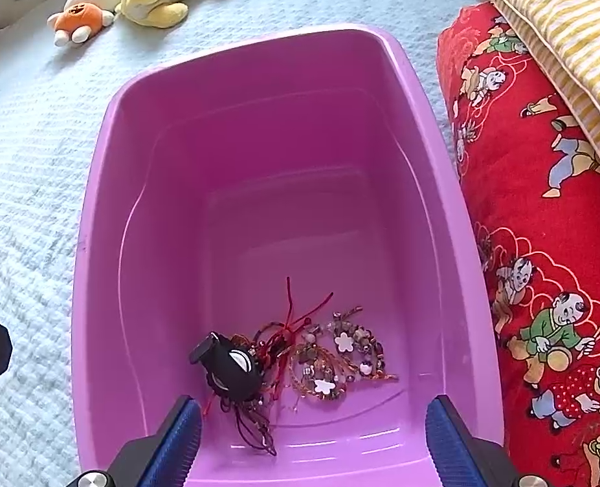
Query: Distance of the surface at column 65, row 128 from the lens, in centimeters? Round it. Leave out the unit.
Result: 58
Query: Distance of the surface at column 241, row 471 from the lens, in centimeters? Round it. Leave out the unit.
Result: 33
Query: Distance of the surface at column 418, row 238 from the lens, in centimeters? Round it. Leave out the unit.
Result: 29
Query: Distance of the surface at column 1, row 366 from the lens, in centimeters? Round it. Leave out the unit.
Result: 10
